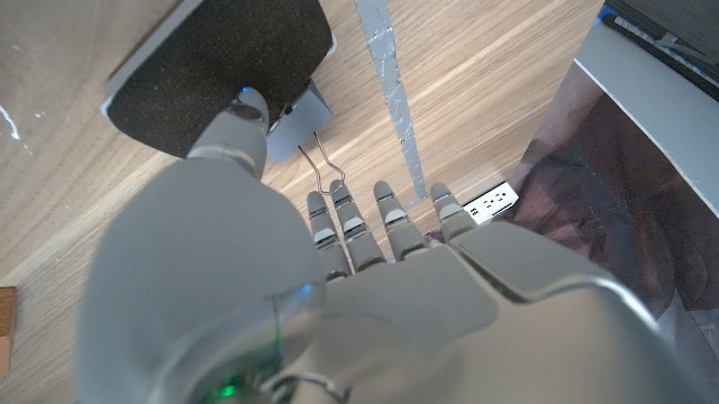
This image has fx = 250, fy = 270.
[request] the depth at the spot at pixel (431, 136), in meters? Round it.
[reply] about 0.30 m
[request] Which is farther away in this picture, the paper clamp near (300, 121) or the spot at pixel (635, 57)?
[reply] the spot at pixel (635, 57)
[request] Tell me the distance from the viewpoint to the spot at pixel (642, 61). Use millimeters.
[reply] about 1289 mm
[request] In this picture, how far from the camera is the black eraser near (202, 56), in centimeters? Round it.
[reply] about 11 cm
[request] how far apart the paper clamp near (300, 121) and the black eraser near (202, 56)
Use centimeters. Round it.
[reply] about 6 cm
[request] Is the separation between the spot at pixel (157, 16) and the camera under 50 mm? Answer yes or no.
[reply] no
